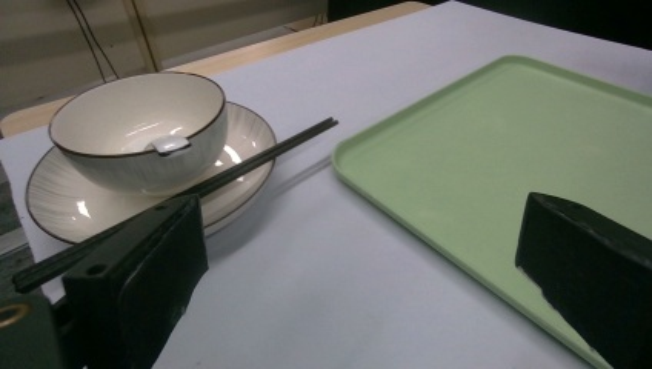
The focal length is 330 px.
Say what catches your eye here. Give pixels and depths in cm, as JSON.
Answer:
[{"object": "bowl", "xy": [139, 128], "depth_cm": 27.7}]

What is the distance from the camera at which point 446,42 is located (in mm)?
536

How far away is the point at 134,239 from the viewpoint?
0.07m

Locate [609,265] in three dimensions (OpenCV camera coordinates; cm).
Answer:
(5.6, 1.6, 6.6)

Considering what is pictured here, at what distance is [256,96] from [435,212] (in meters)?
0.25

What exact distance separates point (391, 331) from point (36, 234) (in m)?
0.26

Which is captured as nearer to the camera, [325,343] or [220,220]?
[325,343]

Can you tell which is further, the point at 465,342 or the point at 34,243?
the point at 34,243

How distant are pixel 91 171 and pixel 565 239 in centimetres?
24.2

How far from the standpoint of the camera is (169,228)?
0.241 ft

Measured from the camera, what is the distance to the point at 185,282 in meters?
0.08

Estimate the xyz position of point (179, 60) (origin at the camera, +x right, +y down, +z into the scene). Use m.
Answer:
(-0.650, -0.548, 1.466)

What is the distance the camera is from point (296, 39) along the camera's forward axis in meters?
0.59

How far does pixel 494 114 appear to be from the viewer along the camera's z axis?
377 millimetres

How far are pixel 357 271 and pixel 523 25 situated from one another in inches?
24.14

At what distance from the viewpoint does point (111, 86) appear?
265 millimetres

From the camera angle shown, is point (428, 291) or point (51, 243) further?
point (51, 243)

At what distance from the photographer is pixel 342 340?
195 mm
